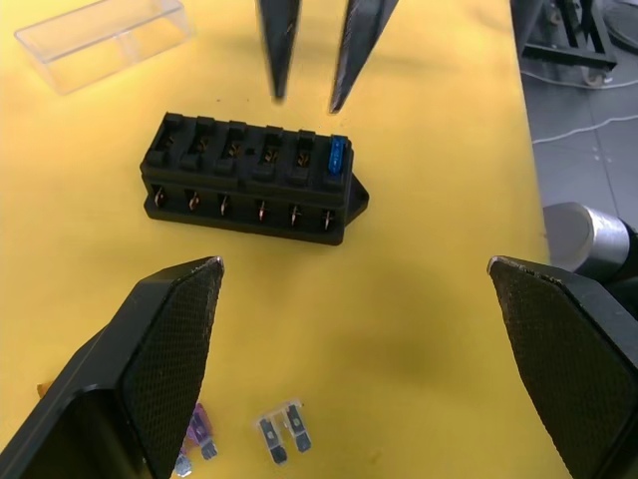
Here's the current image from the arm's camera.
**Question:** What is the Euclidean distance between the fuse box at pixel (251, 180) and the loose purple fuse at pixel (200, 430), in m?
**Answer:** Straight-line distance, the fuse box at pixel (251, 180) to the loose purple fuse at pixel (200, 430): 0.101 m.

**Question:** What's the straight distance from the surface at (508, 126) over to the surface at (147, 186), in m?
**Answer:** The direct distance between the surface at (508, 126) and the surface at (147, 186) works out to 0.214 m.

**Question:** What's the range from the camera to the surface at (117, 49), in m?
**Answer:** The camera is separated from the surface at (117, 49) by 0.232 m.

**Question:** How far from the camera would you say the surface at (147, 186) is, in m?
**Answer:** The distance between the camera and the surface at (147, 186) comes out to 0.176 m.

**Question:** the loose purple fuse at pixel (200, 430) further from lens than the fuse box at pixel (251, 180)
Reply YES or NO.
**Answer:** NO

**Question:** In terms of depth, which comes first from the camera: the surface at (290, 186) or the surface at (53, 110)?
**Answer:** When the surface at (290, 186) and the surface at (53, 110) are compared by distance to the camera, the closer is the surface at (290, 186).

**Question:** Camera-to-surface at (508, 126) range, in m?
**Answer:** Looking through the camera, the surface at (508, 126) is about 0.240 m away.

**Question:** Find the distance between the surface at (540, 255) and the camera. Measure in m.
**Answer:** The surface at (540, 255) sits 0.186 m from the camera.

